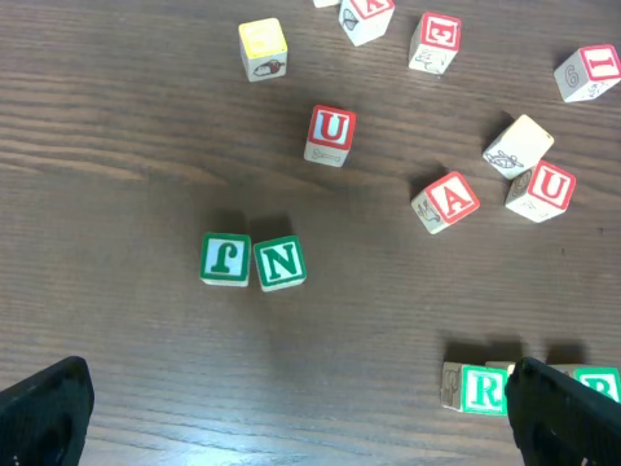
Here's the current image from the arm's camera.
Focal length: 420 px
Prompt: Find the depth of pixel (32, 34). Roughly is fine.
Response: Its depth is about 13 in.

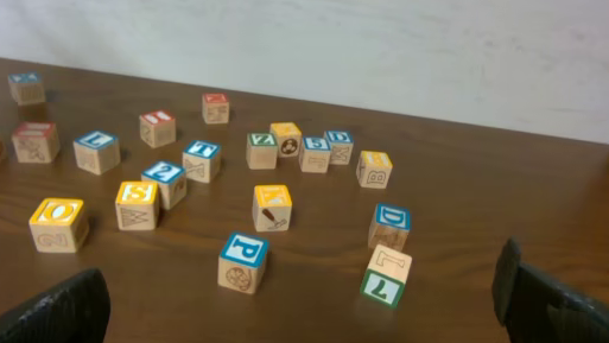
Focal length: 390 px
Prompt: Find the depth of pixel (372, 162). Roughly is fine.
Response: Its depth is about 17 in.

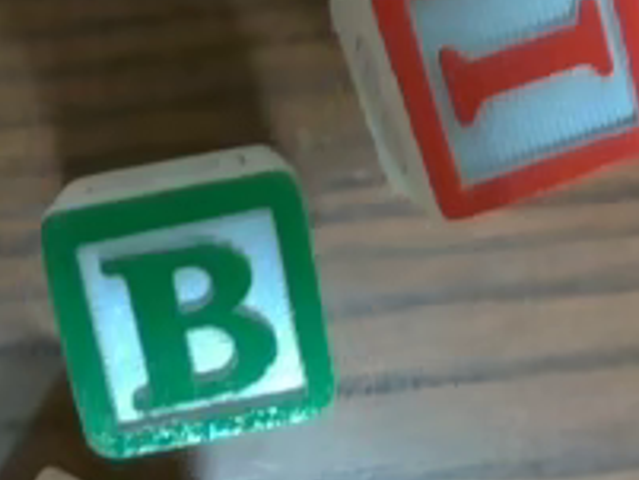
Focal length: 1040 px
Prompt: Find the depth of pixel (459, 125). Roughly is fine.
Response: Its depth is about 5 in.

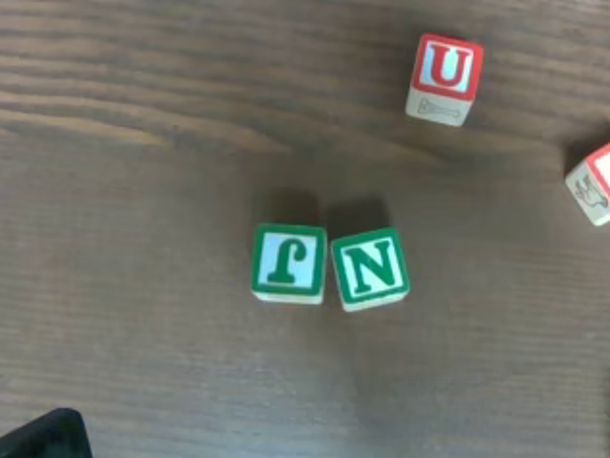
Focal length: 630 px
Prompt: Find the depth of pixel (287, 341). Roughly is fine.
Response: Its depth is about 12 in.

